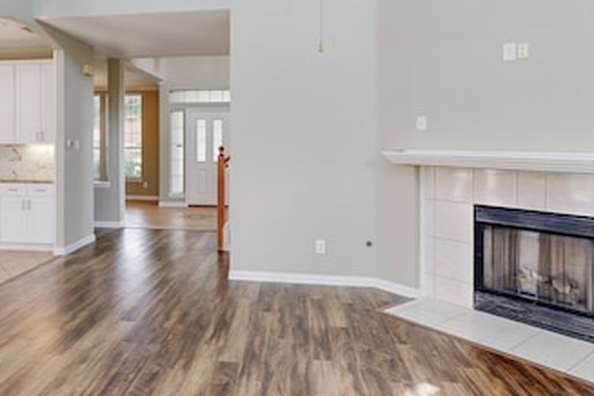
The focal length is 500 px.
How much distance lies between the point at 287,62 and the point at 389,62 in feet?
2.93

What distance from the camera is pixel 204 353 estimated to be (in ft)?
10.4

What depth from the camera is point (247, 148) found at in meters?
4.66

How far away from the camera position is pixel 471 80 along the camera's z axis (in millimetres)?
3993

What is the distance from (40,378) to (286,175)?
8.78ft

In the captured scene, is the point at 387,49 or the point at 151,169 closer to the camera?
the point at 387,49

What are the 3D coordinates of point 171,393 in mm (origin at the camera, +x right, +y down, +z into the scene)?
(-674, 1008, 2663)

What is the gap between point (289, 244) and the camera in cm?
479

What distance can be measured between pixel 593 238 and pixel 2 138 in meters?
5.90

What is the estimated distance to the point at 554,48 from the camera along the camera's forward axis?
3554 millimetres

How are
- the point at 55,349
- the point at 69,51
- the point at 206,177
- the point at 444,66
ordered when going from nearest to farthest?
the point at 55,349 → the point at 444,66 → the point at 69,51 → the point at 206,177

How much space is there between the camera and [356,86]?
14.9ft

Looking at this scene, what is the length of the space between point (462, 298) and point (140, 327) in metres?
2.52

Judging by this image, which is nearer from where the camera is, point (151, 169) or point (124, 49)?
point (124, 49)

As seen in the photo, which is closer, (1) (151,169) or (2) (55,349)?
(2) (55,349)

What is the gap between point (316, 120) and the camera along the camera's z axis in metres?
4.61

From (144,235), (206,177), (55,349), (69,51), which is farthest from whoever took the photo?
(206,177)

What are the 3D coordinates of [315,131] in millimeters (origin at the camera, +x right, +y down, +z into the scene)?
(137, -626, 4622)

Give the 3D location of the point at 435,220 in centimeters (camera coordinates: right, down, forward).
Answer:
(110, 16, 443)

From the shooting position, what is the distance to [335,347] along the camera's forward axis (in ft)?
11.2

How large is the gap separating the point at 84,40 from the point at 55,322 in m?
3.65

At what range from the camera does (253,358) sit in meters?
3.15

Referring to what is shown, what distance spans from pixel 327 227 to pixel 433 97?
1.47 meters
